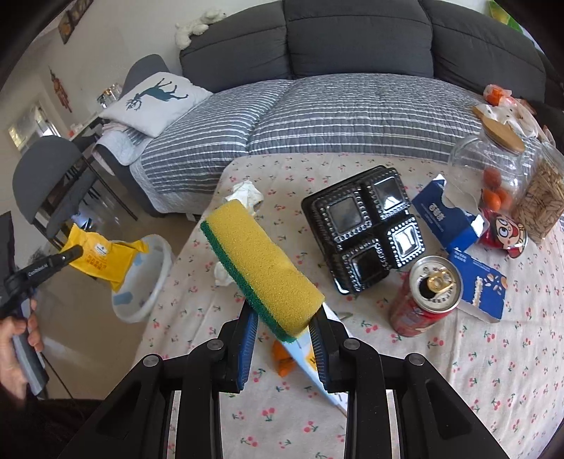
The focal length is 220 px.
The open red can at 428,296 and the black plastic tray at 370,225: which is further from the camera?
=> black plastic tray
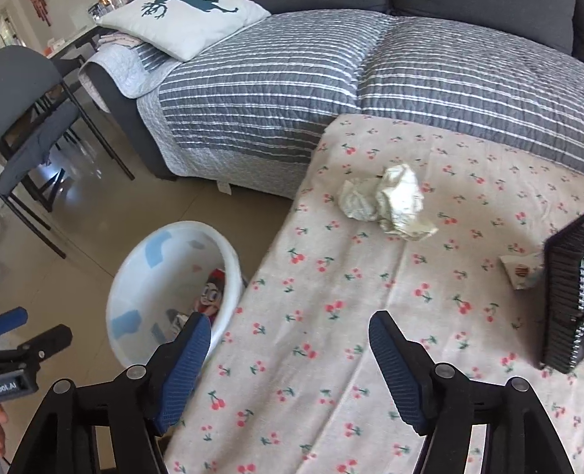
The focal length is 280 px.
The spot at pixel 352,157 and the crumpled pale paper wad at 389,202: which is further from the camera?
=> spot at pixel 352,157
